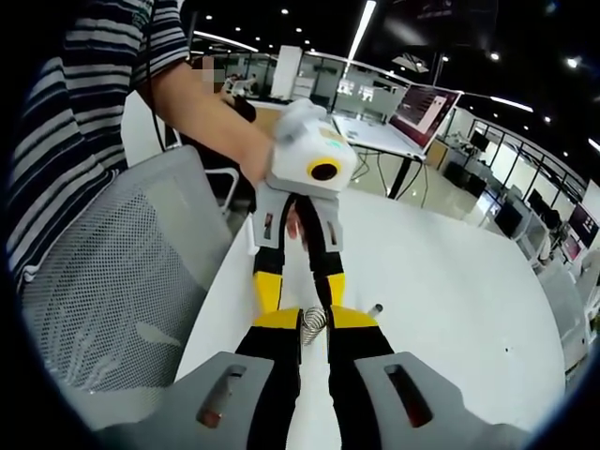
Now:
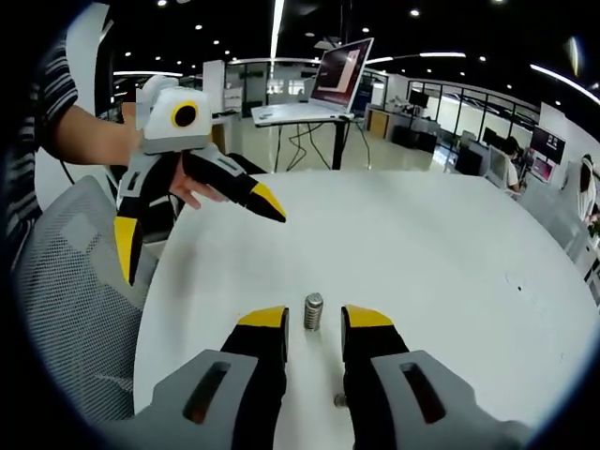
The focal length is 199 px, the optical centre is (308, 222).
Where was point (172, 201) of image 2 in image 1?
[233, 174]
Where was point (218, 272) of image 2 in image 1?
[292, 268]
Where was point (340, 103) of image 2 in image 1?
[417, 142]
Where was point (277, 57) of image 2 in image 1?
[354, 60]
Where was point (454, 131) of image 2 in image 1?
[504, 183]
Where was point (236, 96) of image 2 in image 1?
[307, 86]
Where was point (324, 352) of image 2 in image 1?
hidden
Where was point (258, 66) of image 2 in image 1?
[334, 63]
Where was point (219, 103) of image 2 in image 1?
[289, 88]
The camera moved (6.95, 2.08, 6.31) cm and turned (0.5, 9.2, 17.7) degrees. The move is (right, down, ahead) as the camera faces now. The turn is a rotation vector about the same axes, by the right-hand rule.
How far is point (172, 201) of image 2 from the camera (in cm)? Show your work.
Match in image 1: (233, 174)
Lens distortion: too large to triangulate
Estimated depth ≈ 71.6 cm
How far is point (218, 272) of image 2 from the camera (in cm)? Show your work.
Match in image 1: (292, 268)
Lens distortion: too large to triangulate
Estimated depth ≈ 23.8 cm
